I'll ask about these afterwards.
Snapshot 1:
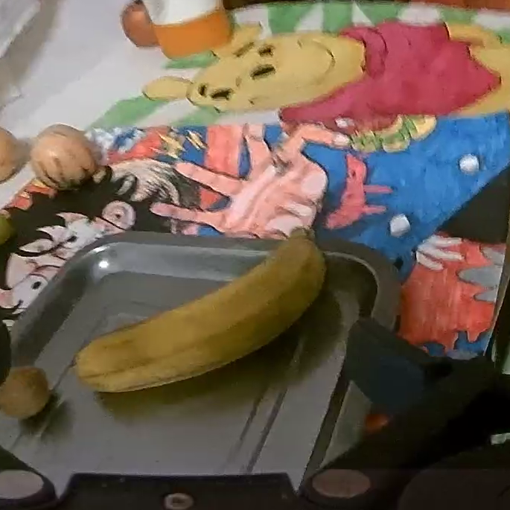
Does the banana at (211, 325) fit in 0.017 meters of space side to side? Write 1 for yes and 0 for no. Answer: 0
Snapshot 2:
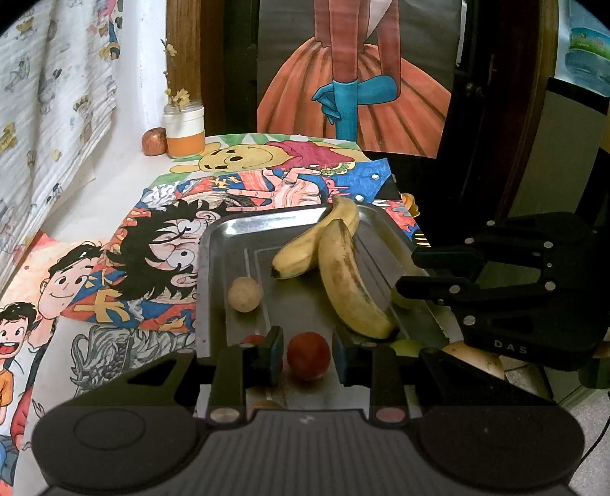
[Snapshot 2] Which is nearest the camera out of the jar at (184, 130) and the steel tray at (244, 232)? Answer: the steel tray
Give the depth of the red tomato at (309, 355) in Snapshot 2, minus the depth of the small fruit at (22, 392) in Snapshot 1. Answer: -0.088 meters
